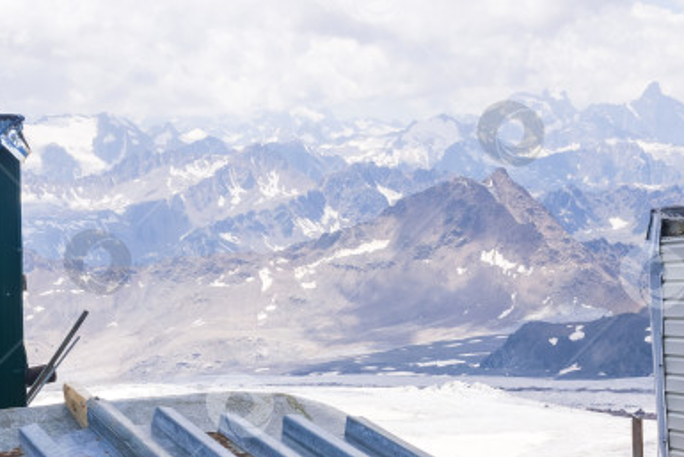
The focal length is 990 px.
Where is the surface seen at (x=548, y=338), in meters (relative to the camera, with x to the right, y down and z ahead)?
(12.90, 6.93, 61.97)

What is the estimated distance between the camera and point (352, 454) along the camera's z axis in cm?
468

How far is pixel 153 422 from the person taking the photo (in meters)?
5.14

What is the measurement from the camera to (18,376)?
9.26 metres

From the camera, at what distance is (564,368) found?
58116 millimetres

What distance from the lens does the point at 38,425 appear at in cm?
499

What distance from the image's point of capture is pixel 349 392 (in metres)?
42.1

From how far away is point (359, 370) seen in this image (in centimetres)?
6942

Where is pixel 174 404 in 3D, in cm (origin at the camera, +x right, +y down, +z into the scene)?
(-90, 95, 533)

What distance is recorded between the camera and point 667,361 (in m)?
10.3

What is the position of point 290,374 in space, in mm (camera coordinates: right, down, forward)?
(-3509, 9948, 67165)

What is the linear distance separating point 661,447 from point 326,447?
6.79 meters

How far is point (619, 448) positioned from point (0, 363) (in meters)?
19.2

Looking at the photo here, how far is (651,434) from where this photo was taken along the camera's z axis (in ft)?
78.7
